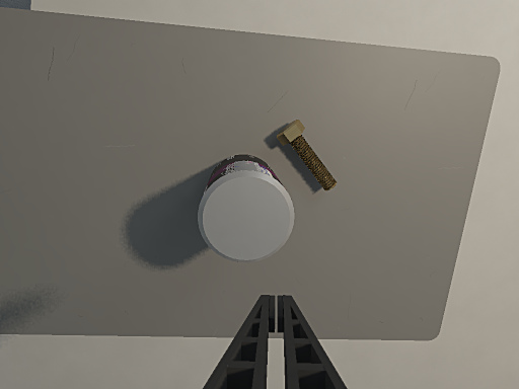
<question>Find the gripper displacement, left-right and up-down in the camera view, that aligns it with the can at pixel [245, 210]. (in inches)</question>
<answer>0.9 inches to the left, then 0.5 inches up</answer>
<question>What's the forward offset of the can at pixel [245, 210] from the fingertips along the tool axis? (in inches)</question>
<answer>4.7 inches</answer>
<question>how far r the fingers from the bolt at pixel [306, 153]
(in inches)</question>
<answer>8.8 inches</answer>
